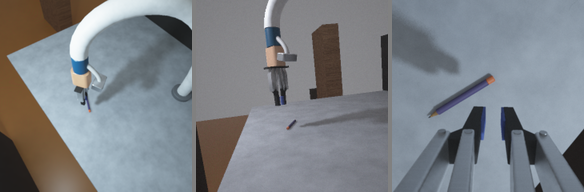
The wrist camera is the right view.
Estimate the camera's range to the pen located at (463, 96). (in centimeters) About 21.7 centimeters.
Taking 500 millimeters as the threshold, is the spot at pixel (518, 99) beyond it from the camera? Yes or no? No.
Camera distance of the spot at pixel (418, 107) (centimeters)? About 23.0 centimeters.
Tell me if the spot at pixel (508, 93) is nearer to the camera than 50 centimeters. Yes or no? Yes.
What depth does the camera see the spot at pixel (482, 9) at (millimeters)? About 202 millimeters.
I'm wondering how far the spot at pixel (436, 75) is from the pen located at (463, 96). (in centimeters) About 4.5 centimeters.
